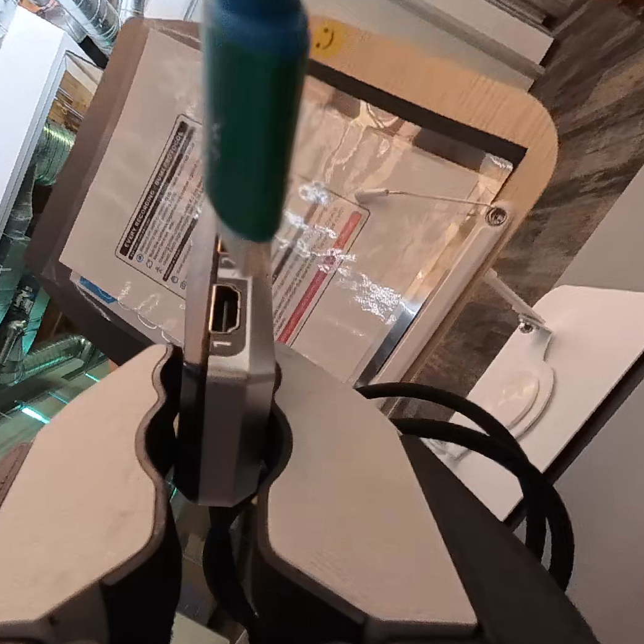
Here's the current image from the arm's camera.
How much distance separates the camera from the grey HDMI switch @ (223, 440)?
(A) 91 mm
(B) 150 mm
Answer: A
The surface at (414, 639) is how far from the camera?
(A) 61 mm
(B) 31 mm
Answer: A
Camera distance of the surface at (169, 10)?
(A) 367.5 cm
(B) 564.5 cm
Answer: A
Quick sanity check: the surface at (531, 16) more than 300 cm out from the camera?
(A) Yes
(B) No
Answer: A
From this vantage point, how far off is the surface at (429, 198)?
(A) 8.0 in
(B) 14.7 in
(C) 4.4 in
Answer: B
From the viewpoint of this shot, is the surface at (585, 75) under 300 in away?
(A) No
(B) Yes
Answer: B
